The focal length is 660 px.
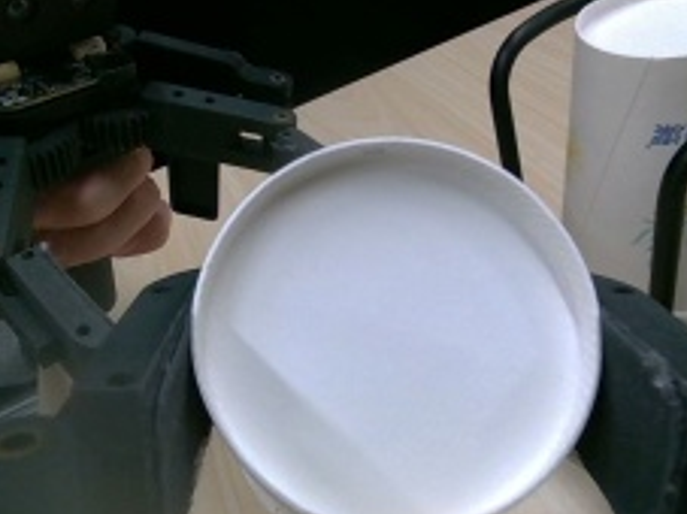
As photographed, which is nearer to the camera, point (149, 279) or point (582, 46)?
point (582, 46)

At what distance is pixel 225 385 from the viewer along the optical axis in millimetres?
81

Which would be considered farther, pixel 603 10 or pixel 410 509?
pixel 603 10

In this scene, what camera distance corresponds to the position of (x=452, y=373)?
82 millimetres

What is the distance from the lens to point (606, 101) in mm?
174

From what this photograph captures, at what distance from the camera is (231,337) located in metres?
0.082

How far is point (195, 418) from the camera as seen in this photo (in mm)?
84

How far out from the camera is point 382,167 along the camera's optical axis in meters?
0.088

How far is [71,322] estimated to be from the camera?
13.8 cm

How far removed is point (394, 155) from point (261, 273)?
0.023 metres

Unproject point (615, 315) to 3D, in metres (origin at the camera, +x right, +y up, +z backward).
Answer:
(0.035, -0.008, -0.086)

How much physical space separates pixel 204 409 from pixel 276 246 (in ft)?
0.080

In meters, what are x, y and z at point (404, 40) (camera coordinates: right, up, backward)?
(0.080, 0.288, -0.887)

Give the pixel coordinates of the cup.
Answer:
(397, 325)

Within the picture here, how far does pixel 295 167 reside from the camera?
8.6 centimetres

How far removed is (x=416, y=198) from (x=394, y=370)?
23 mm

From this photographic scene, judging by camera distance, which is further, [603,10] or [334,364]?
[603,10]

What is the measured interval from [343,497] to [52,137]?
15.3 centimetres
